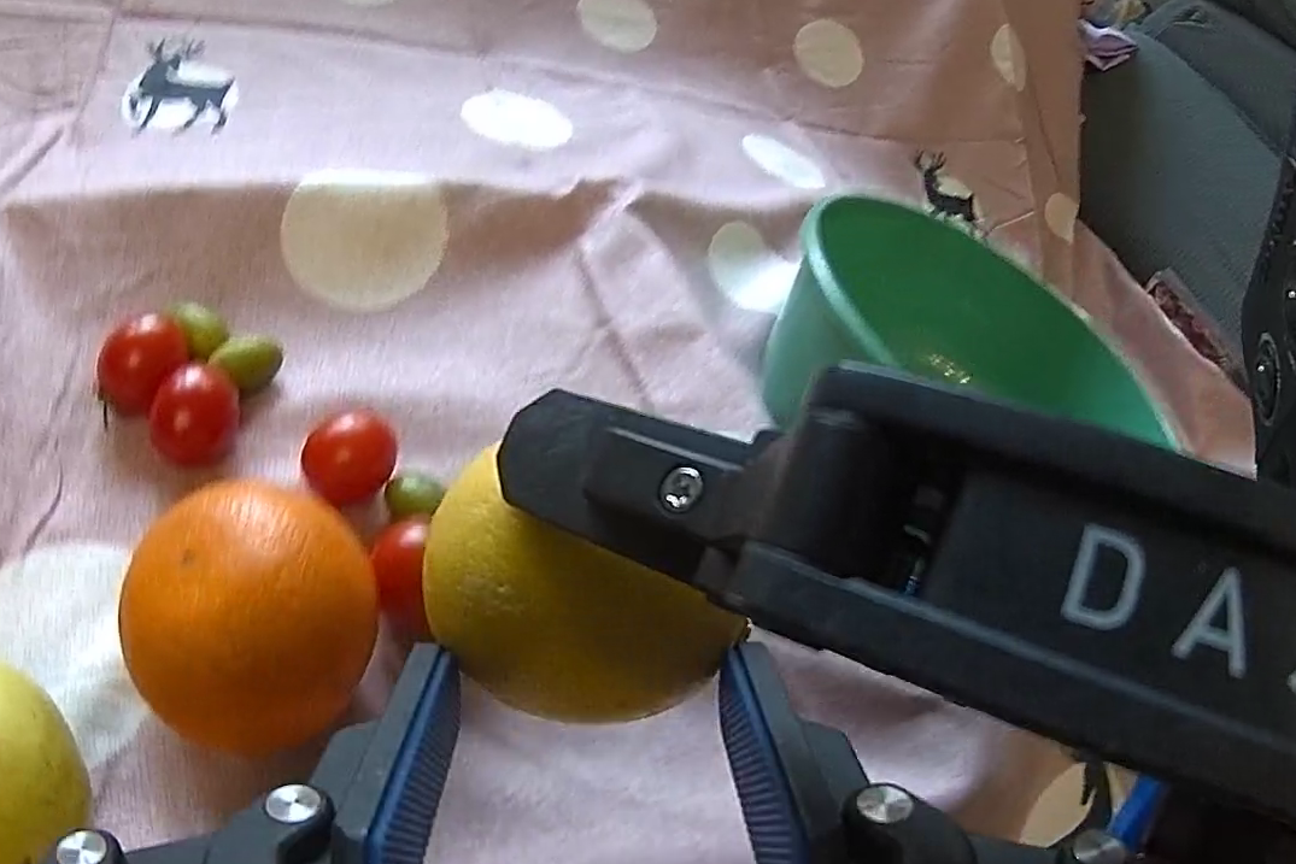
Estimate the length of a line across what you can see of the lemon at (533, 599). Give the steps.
Real size ≈ 4.8 cm
Opposite edges: (430, 527), (679, 701)
Apparent size = √((679 − 430)² + (701 − 527)²) = 304 px
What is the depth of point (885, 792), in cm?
7.5
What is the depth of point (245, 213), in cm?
24.8
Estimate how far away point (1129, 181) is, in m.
0.61
